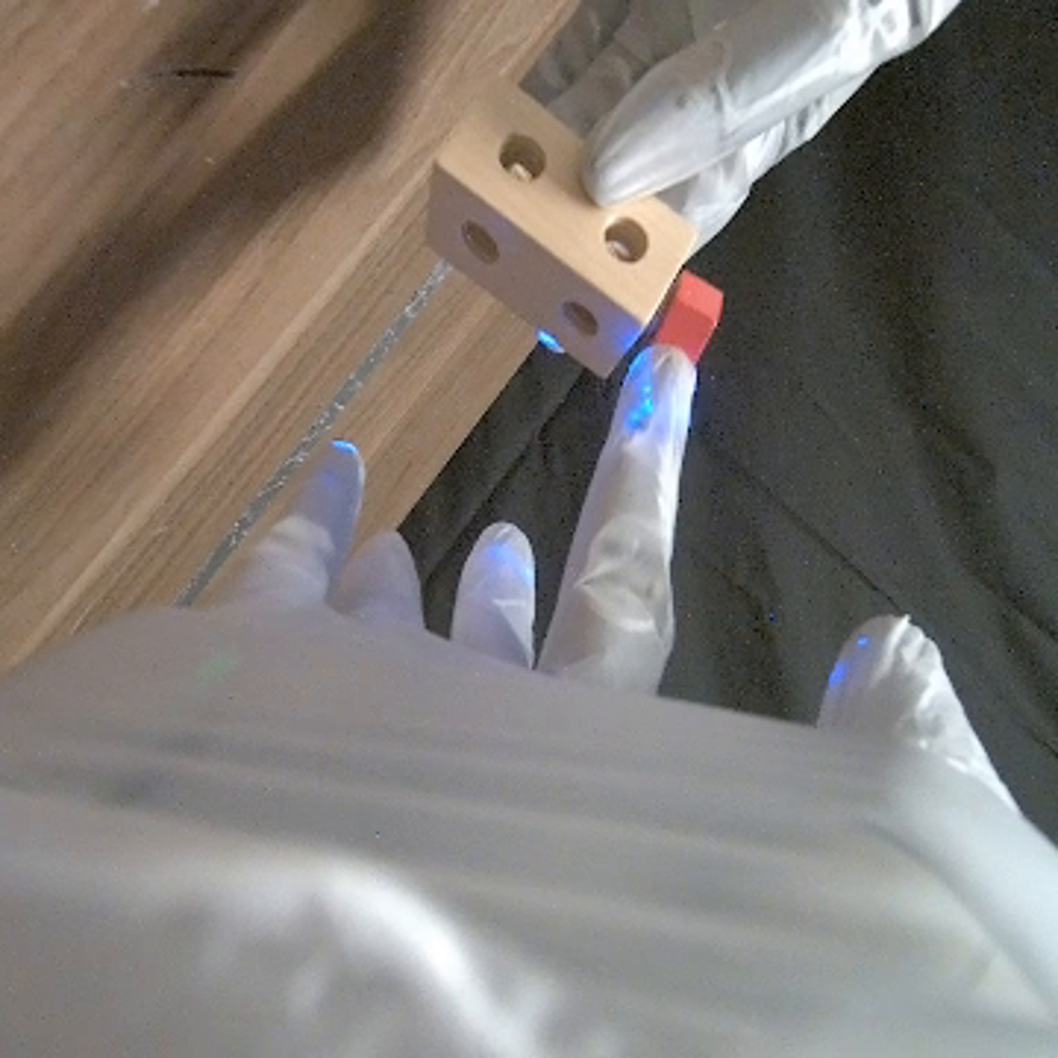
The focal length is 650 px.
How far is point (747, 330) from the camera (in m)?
0.678
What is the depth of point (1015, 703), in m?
0.643
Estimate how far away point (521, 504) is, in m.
0.641
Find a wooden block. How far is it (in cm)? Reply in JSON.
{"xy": [577, 263], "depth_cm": 13.6}
